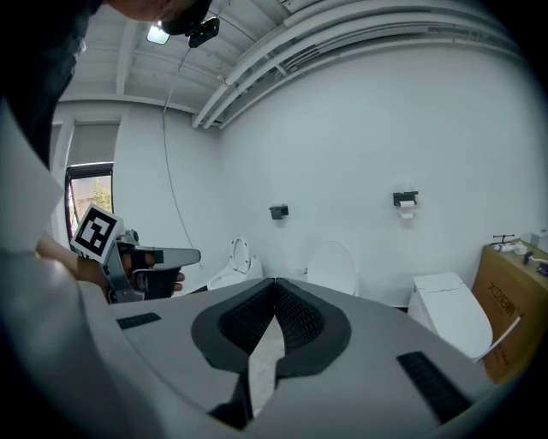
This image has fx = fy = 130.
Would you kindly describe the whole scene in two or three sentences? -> The photo shows a white-walled room with exposed pipes along the ceiling and a window on the left. Several white toilets stand along the walls, with toilet paper holders mounted above and a cardboard box with items on top at the right. The dark jaws of a gripper are in the foreground, and a person's hand is near a second gripper with a black-and-white square marker on the left.
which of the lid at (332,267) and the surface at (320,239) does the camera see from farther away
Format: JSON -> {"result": "surface at (320,239)"}
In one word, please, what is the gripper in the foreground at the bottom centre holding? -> Nothing
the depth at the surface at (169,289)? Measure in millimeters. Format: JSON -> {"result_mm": 146}
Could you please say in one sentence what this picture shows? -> A wide-angle view from a gripper shows a white room with several toilets along the wall, a cardboard box on the right, and another hand-held gripper on the left.
